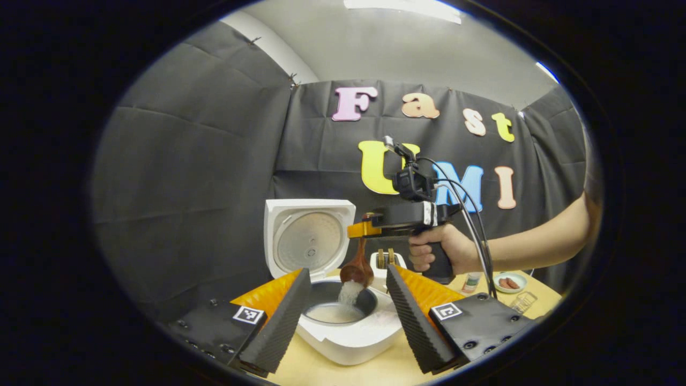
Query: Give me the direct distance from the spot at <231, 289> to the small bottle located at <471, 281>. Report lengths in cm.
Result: 112.5 centimeters
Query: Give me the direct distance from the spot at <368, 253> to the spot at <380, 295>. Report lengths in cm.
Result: 54.3 centimeters
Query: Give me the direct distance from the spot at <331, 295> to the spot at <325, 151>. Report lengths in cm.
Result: 85.6 centimeters
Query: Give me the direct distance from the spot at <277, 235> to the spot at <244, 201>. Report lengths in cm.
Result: 56.9 centimeters
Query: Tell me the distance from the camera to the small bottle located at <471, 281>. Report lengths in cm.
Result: 46.0 centimeters
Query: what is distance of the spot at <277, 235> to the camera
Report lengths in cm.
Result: 34.9 centimeters
